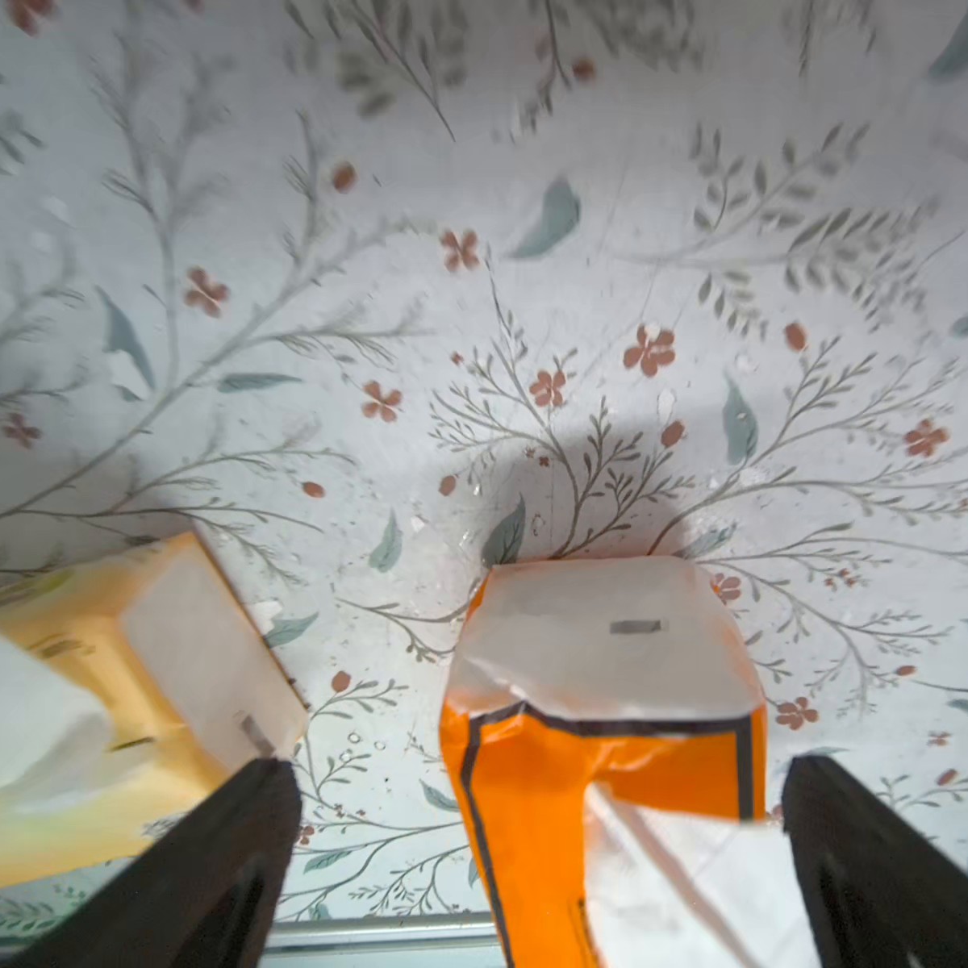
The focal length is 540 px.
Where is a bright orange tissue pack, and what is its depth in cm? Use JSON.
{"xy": [600, 680], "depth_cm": 15.0}
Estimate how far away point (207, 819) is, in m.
0.074
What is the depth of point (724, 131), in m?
0.155
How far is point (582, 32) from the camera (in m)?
0.147
